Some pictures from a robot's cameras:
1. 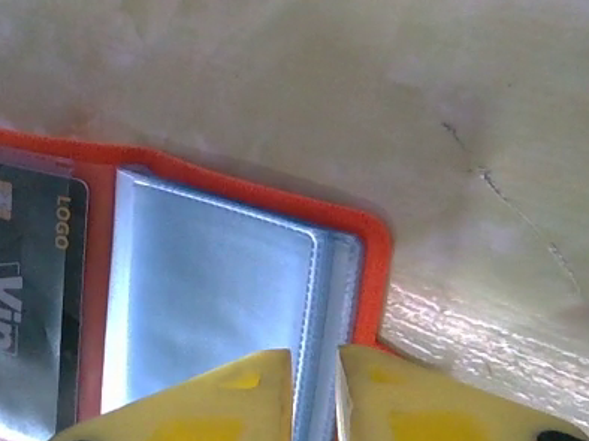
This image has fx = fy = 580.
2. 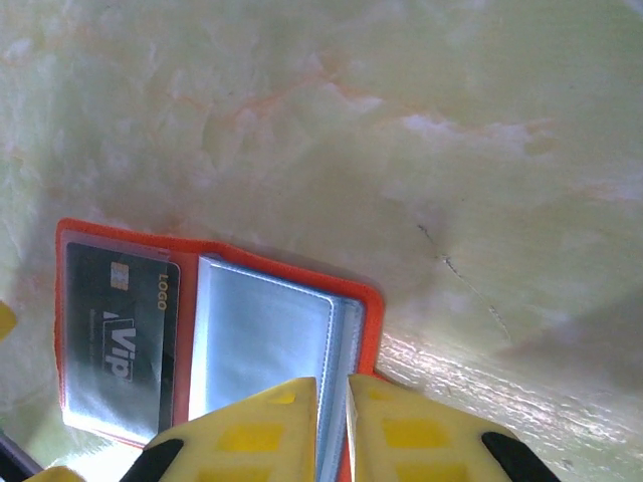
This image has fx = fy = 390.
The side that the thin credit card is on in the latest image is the left.
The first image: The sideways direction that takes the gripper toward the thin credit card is left.
